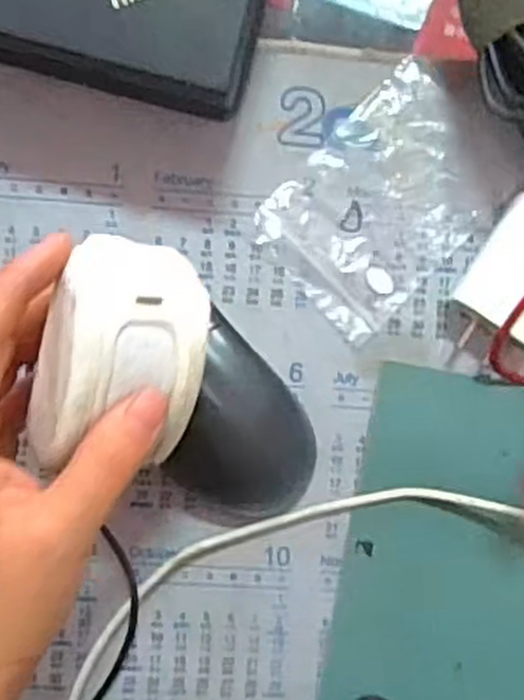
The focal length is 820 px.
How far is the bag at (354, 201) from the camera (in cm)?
34.3
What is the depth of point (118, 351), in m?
0.248
